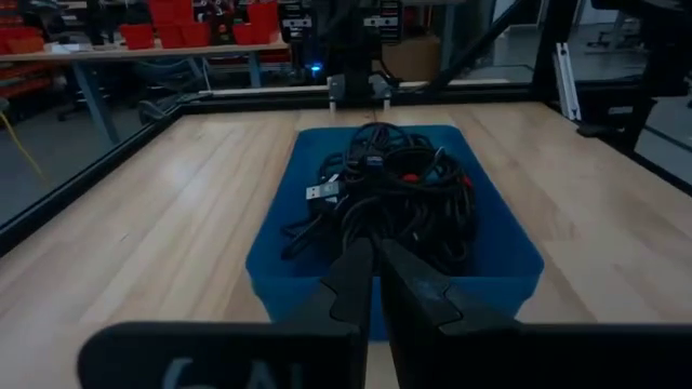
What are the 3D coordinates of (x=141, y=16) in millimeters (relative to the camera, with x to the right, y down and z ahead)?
(-1511, -1321, 2523)

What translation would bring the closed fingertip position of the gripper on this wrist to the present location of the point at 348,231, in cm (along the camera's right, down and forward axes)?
(-1.0, 0.7, 16.4)

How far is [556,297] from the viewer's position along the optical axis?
10.97 inches

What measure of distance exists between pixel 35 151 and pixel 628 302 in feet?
12.12

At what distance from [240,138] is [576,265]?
0.51 m

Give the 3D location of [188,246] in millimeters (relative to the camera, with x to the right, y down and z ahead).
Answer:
(-159, 49, 347)

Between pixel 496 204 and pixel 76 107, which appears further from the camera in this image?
pixel 76 107

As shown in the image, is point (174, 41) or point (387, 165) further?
point (174, 41)

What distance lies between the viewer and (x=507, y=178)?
1.457 feet

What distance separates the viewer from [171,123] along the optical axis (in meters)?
0.68

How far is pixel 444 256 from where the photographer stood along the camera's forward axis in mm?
266

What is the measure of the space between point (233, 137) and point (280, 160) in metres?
0.14

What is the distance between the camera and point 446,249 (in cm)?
26.8

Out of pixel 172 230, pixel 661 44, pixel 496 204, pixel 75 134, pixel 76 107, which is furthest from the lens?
pixel 76 107

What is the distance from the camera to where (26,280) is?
1.031ft

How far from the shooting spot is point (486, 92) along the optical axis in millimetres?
713

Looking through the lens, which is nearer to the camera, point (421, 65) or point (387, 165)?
point (387, 165)

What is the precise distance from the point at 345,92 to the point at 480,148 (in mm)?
303

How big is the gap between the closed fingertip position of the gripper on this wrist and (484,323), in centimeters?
5.2

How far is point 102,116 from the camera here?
272.2cm

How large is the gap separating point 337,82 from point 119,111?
3.58 m

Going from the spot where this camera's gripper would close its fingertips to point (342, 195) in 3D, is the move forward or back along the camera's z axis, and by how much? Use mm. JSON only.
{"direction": "forward", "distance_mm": 186}

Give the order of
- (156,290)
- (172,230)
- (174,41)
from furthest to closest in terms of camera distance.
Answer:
(174,41), (172,230), (156,290)

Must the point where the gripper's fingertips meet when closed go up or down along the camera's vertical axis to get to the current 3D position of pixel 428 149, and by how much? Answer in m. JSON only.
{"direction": "up", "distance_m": 0.064}

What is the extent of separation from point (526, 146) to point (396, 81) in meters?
0.32

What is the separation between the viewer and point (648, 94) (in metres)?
0.71

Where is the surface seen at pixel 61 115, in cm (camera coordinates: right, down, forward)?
(-286.2, -82.5, 344.6)
